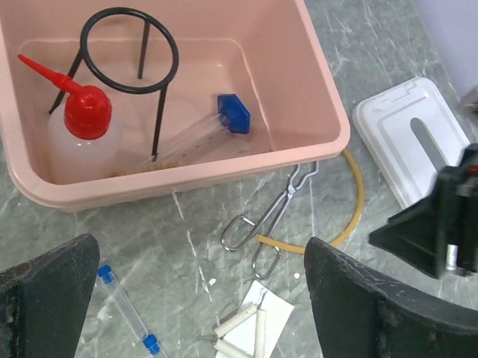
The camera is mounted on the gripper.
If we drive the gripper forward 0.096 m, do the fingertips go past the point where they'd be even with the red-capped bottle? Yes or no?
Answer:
No.
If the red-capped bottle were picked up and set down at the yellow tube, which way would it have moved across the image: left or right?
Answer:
Right.
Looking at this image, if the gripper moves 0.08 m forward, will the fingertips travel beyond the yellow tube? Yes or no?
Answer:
No.
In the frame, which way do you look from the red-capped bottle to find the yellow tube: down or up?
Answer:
Down.
